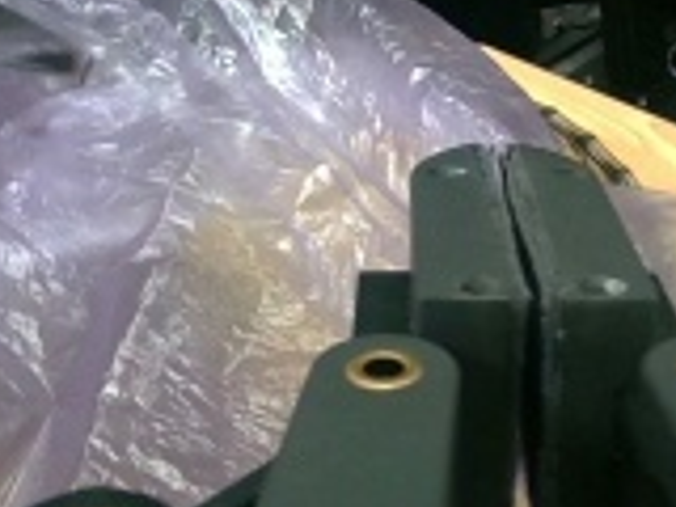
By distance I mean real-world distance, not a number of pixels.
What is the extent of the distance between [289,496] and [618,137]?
565 millimetres

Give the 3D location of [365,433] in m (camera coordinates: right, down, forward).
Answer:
(0.002, 0.012, 0.064)

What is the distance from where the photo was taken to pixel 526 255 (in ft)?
0.29

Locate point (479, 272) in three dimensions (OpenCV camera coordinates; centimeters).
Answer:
(1.3, 0.2, 8.3)

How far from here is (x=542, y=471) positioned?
8.1 cm

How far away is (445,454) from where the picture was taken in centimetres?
6.2

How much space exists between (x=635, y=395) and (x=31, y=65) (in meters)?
0.15

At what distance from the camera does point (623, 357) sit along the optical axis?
0.256ft

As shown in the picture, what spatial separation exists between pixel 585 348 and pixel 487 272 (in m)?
0.01

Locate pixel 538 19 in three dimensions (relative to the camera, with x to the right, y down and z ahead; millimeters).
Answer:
(387, -452, 1712)

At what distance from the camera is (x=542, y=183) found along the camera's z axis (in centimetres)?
10.0

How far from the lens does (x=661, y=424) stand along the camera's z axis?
0.07 meters

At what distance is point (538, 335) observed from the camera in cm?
8.1

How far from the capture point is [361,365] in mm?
72

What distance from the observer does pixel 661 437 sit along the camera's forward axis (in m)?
0.07
